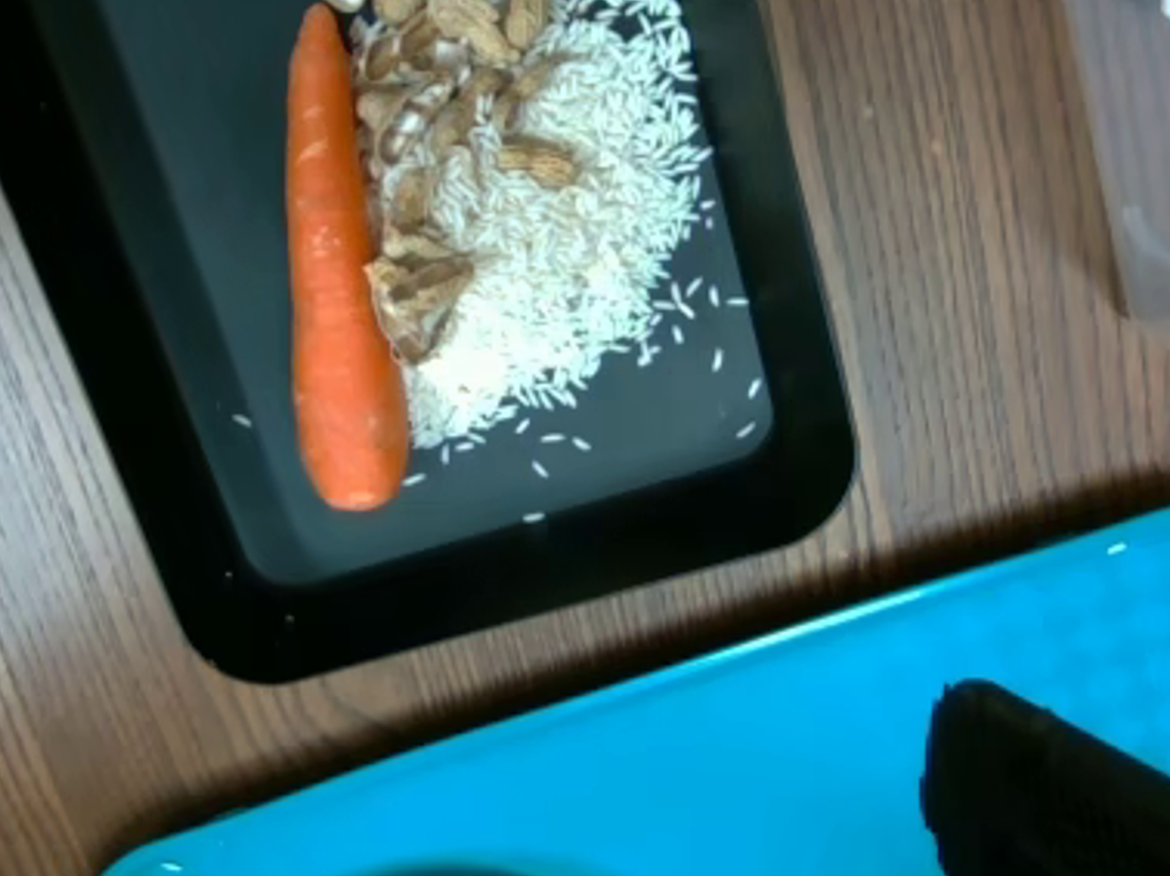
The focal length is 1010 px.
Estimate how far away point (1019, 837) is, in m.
0.081
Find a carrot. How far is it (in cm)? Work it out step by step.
Position in the image: (348, 394)
Opposite edges: (300, 28), (364, 510)
Size in pixels = √((364 - 300)² + (510 - 28)²) = 486 px
Real size ≈ 12.9 cm
Depth = focal length · real size / size in pixels = 1010 · 12.9 / 486 = 26.8 cm
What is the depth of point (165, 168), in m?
0.283
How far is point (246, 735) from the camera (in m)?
0.328
